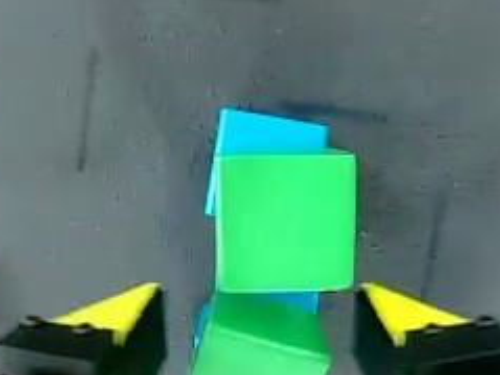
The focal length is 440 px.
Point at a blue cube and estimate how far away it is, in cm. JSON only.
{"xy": [245, 130], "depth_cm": 11.5}
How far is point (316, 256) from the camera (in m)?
0.089
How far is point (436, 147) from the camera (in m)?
0.146
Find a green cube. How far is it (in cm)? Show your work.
Position in the image: (283, 208)
Edges: (216, 222), (354, 222)
Size in the image = 354 - 216 = 138 px
Real size ≈ 2.8 cm
Distance = focal length × real size / size in the image = 440 × 2.8 / 138 = 8.9 cm
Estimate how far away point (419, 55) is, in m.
0.146
